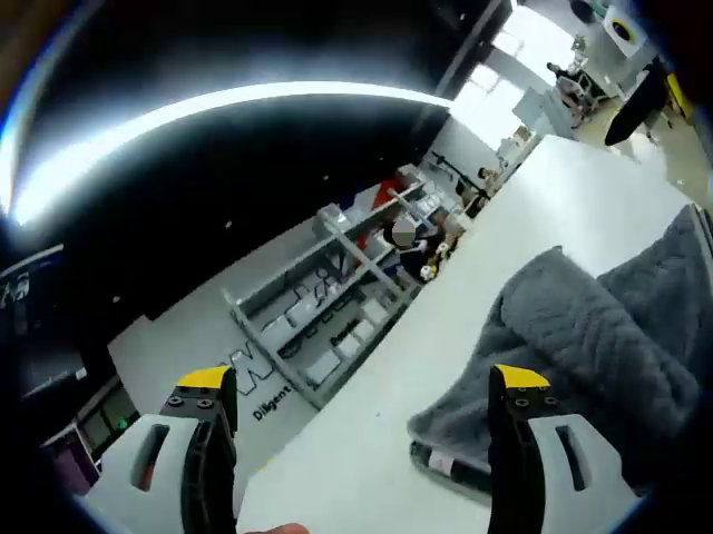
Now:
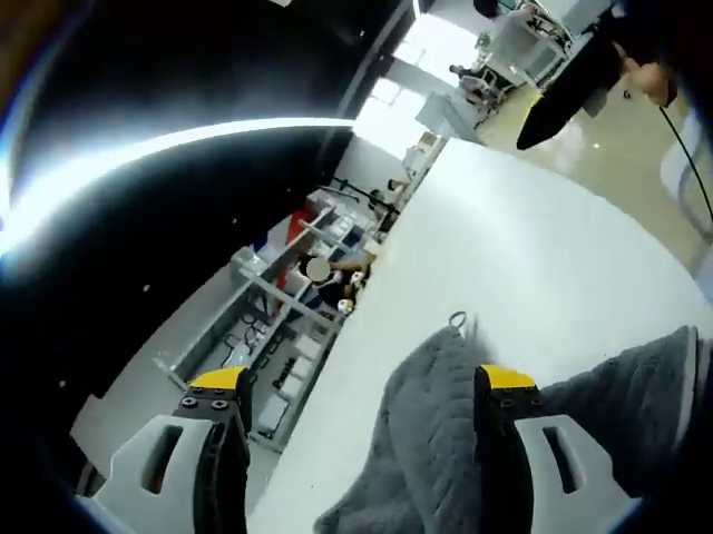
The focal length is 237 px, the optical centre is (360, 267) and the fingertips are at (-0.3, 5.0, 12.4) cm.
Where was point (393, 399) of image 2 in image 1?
[510, 297]
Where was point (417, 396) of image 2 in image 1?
[536, 287]
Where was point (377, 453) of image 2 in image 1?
[480, 356]
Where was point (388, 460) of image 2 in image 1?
[494, 357]
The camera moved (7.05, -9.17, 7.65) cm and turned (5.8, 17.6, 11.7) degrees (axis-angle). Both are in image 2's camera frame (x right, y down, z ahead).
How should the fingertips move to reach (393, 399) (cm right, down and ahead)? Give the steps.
Match in image 1: (510, 297)
Lens distortion: too large to triangulate
Estimated depth ≈ 21.8 cm
Right of the camera ≈ 3.4 cm
Down from the camera ≈ 13.9 cm
Offset = (right, down, depth) - fingertips = (3.4, 13.9, 21.8) - (-0.3, 5.0, 12.4) = (3.7, 8.9, 9.4) cm
Between the fingers? no
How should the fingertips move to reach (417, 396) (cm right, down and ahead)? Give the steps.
Match in image 1: (536, 287)
Lens distortion: too large to triangulate
Estimated depth ≈ 19.4 cm
Right of the camera ≈ 5.3 cm
Down from the camera ≈ 12.2 cm
Offset = (right, down, depth) - fingertips = (5.3, 12.2, 19.4) - (-0.3, 5.0, 12.4) = (5.6, 7.2, 7.0) cm
Between the fingers? no
